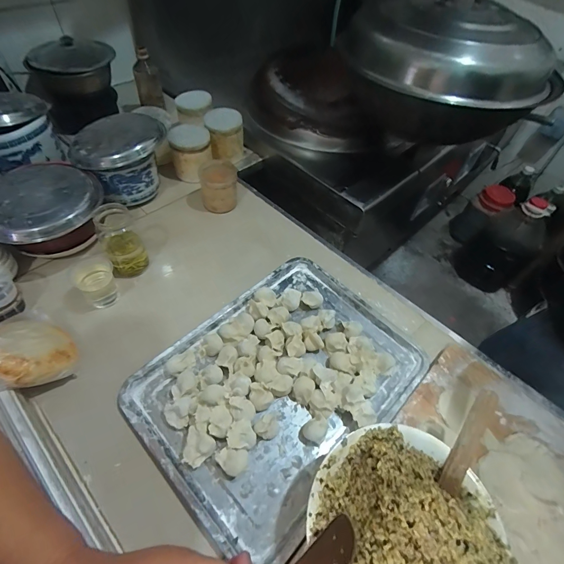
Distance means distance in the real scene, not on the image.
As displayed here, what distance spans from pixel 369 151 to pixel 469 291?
1.044 meters

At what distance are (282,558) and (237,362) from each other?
0.260m

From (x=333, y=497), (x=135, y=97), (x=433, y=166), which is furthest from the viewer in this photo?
(x=135, y=97)

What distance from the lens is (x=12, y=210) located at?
0.552 metres

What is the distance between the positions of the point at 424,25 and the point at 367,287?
1.936 feet

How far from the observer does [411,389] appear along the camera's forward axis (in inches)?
21.52

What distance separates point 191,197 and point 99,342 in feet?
1.340

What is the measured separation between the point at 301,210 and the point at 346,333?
1.322ft

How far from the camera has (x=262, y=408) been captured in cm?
51.6

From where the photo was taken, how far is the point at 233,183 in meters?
0.741

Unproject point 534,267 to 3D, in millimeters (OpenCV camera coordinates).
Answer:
(1162, -67, 1533)

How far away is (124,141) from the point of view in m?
0.682

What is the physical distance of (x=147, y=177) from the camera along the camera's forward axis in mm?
727

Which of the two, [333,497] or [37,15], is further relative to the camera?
[37,15]

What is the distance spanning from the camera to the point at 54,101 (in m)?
0.830

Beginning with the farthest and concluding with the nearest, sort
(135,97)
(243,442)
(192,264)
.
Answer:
(135,97)
(192,264)
(243,442)

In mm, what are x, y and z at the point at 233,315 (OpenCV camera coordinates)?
(-90, 62, 615)

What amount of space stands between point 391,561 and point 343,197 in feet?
2.219

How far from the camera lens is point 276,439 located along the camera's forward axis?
0.502 meters

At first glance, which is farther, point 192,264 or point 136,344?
point 192,264

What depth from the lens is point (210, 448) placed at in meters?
0.464

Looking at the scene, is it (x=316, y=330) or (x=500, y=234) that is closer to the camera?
(x=316, y=330)

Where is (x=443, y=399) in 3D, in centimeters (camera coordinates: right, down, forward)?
(26.0, 18.8, 53.4)
